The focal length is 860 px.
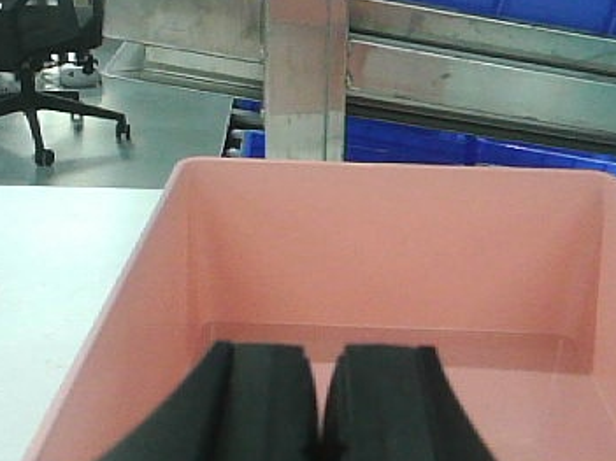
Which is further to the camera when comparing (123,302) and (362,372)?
(123,302)

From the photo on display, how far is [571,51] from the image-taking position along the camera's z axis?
0.711 metres

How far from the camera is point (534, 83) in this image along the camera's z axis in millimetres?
695

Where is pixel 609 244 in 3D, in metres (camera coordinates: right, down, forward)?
(0.159, 0.007, 0.463)

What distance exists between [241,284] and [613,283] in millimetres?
199

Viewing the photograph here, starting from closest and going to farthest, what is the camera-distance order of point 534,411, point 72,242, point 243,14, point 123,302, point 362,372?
point 362,372 < point 123,302 < point 534,411 < point 72,242 < point 243,14

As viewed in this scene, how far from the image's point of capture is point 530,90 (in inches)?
27.44

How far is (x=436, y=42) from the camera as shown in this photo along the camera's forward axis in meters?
0.706

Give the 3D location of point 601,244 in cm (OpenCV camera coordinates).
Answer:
(15.9, 0.8, 47.5)

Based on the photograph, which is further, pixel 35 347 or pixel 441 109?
pixel 441 109

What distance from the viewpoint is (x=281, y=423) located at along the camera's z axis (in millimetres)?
96

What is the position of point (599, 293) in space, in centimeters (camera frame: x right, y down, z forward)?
(15.7, 3.4, 47.4)

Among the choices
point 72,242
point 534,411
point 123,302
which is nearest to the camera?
point 123,302

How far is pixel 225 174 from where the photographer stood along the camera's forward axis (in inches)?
18.23

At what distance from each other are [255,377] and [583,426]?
0.363 meters

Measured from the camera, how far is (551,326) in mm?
502

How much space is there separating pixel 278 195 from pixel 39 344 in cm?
15.3

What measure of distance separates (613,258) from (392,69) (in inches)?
11.16

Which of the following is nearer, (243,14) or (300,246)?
(300,246)

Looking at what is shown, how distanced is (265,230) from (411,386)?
0.381 m

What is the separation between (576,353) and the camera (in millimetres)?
489

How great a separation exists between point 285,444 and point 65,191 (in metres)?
0.617

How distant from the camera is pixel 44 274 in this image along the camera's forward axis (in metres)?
0.547
